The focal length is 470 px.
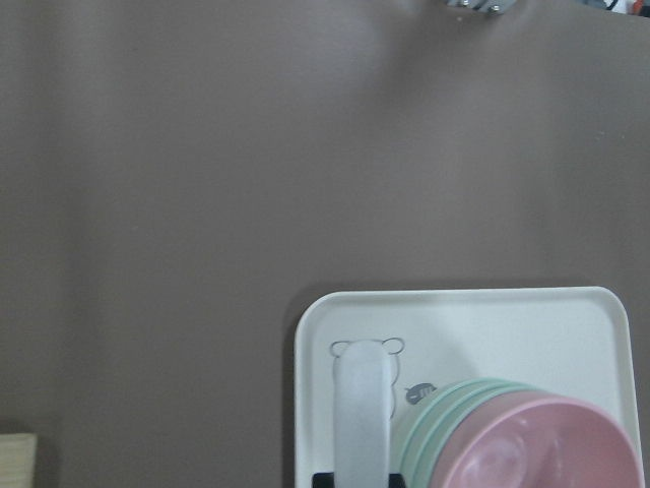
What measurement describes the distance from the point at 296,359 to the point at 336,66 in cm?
23.3

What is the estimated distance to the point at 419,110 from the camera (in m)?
0.401

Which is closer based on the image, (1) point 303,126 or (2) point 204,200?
(2) point 204,200

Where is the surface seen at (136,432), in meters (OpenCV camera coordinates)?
(-0.121, 0.119, 0.303)

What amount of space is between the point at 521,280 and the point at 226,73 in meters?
0.294

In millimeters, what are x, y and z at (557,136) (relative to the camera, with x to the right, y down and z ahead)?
(216, -103, 440)

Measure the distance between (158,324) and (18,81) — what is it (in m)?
0.187

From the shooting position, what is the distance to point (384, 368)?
151 millimetres

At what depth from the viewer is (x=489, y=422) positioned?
0.275 metres

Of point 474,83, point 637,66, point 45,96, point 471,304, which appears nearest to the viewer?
point 45,96

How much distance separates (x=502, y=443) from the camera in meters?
0.329

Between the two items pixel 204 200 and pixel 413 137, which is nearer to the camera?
pixel 204 200

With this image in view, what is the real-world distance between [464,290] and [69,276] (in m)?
0.288

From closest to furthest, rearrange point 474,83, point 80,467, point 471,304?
point 80,467 → point 471,304 → point 474,83

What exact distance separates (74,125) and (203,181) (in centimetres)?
9.2

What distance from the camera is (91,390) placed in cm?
29.9

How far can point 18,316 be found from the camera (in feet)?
0.963

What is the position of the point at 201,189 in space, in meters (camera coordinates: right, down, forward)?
(-0.089, -0.041, 0.338)

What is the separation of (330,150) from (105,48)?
0.176m

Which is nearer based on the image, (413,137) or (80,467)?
(80,467)

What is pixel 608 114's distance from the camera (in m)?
0.464

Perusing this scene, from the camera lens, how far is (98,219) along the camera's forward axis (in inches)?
12.40

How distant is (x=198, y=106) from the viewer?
0.346m
